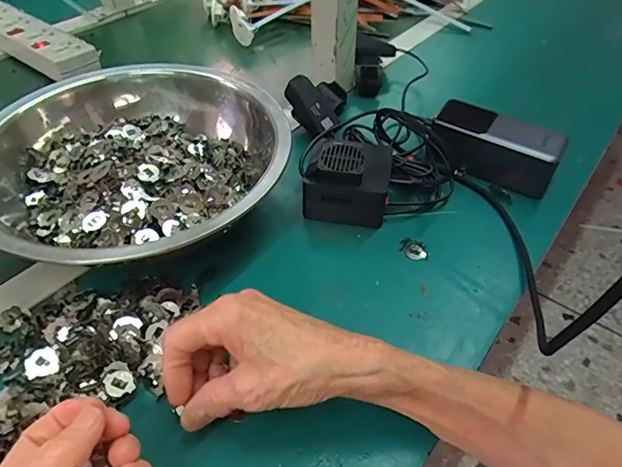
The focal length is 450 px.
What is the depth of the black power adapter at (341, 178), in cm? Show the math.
Edge pixels: (303, 176), (388, 188)
True size: about 8.0 cm
Apparent size = sqrt((388 - 303)^2 + (188 - 176)^2) = 86 px
Depth = focal length * true size / apparent size = 450 * 8.0 / 86 = 41.9 cm
